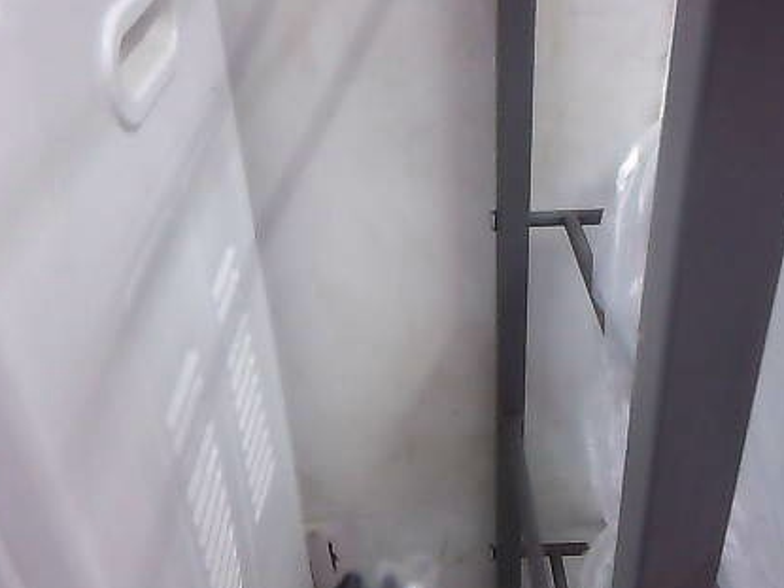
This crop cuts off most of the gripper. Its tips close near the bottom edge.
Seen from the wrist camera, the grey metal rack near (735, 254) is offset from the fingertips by 5.5 cm to the right.
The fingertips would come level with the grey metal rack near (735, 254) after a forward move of 5.7 cm.
